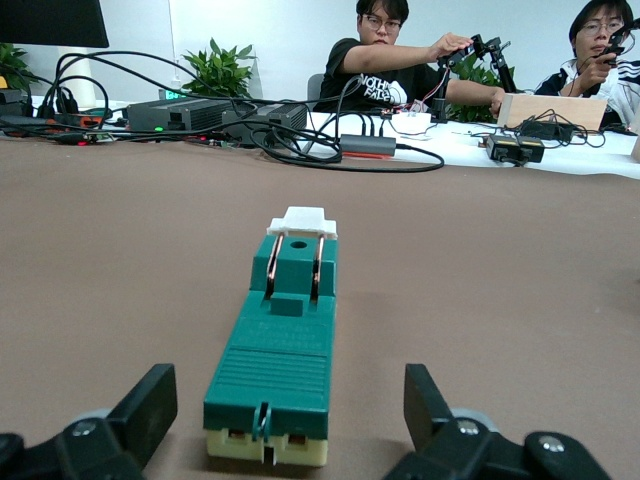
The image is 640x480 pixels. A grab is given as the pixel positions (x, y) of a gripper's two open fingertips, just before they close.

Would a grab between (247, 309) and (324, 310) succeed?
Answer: Yes

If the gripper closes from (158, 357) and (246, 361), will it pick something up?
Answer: No

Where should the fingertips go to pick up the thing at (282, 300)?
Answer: [[249, 306], [323, 311]]

